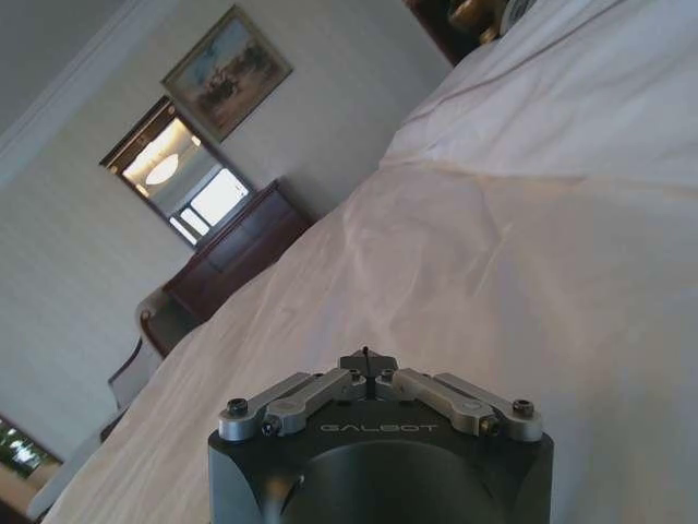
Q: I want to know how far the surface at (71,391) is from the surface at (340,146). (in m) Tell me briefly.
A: ~3.07m
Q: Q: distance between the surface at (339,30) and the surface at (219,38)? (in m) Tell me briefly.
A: Roughly 0.87m.
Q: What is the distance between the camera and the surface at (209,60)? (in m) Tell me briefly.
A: Depth: 3.11m.
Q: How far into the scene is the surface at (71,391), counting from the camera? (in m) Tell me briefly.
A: 3.63m from the camera.
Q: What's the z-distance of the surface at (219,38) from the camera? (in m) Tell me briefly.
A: 3.08m or so.
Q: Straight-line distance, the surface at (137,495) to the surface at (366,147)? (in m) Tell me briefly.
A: Best guess: 3.05m.
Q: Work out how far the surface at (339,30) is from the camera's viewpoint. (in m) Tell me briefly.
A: It's 3.12m away.
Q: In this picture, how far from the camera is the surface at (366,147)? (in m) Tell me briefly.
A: The surface at (366,147) sits about 3.32m away.
